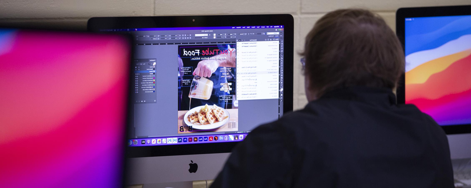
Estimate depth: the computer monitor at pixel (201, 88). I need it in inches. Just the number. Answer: 45.9
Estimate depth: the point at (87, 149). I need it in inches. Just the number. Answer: 39.7
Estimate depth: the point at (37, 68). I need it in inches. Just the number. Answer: 37.6
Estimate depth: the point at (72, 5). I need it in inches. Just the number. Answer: 52.6
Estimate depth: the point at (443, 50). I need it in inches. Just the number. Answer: 49.8
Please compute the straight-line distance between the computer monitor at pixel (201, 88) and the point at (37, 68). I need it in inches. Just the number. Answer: 15.9
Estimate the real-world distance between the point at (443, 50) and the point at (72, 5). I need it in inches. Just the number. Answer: 43.7
